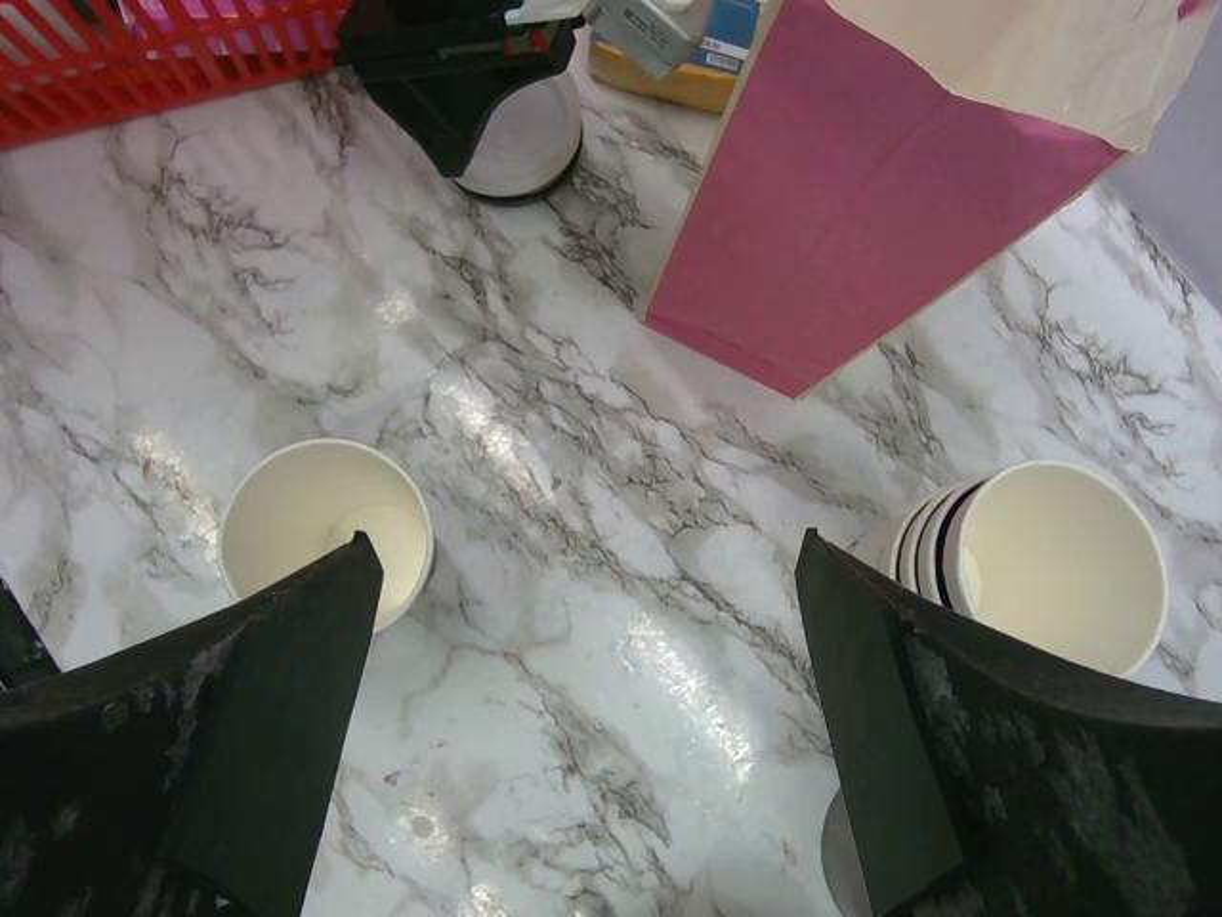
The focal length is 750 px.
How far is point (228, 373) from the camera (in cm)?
43.5
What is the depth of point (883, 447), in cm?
46.2
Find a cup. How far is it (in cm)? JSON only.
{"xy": [319, 491], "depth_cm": 36.8}
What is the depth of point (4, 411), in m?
0.42
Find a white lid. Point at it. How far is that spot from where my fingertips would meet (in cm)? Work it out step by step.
Where the fingertips would meet: at (585, 561), depth ~ 14.9 cm
White lid: at (531, 134), depth ~ 45.3 cm
Ahead = object depth - fingertip depth = 45.3 - 14.9 = 30.4 cm
Right of the fingertips ~ -4.5 cm
Down from the fingertips ~ -21.8 cm
Straight-line distance = sqrt(ahead**2 + right**2 + down**2) = sqrt(30.4**2 + (-4.5)**2 + (-21.8)**2) = 37.7 cm
